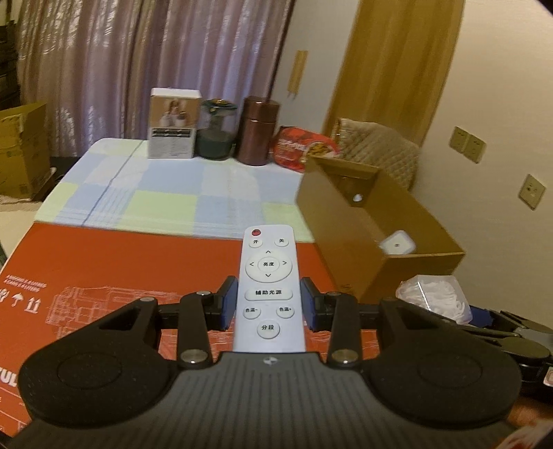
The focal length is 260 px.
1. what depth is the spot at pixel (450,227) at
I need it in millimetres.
about 849 millimetres
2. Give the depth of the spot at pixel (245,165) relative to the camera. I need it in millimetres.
about 747 millimetres
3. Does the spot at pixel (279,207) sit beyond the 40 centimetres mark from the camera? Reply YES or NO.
YES
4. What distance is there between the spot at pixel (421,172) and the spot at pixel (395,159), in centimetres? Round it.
about 20 centimetres
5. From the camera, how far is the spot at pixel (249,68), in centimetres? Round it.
about 140 centimetres
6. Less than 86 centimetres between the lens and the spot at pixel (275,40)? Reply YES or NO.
NO
